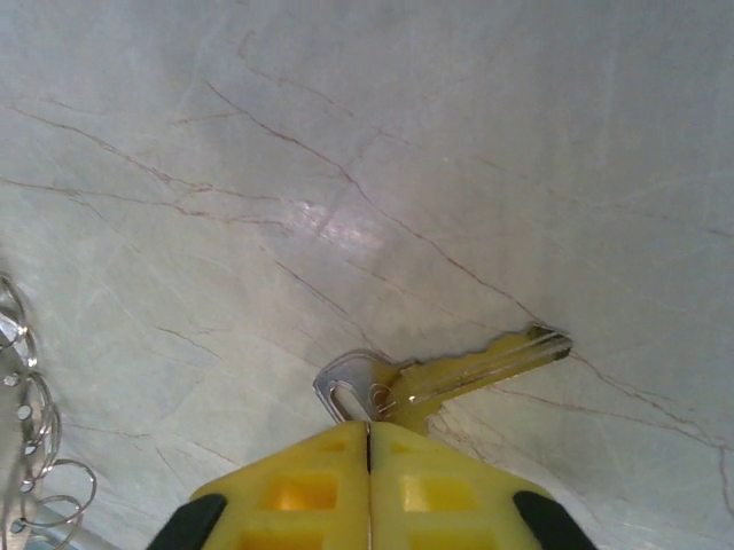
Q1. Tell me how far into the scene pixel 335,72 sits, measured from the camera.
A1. Looks like 6.8 centimeters.

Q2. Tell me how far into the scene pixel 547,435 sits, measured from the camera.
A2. Looks like 8.5 centimeters.

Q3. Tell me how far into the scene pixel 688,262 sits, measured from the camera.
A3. Looks like 6.3 centimeters.

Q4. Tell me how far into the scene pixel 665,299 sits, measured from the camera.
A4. Looks like 6.6 centimeters.

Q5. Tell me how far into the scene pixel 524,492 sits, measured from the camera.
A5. Looks like 6.4 centimeters.

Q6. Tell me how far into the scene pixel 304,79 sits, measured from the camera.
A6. Looks like 7.0 centimeters.

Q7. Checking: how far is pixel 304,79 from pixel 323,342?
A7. Approximately 5.0 centimeters.

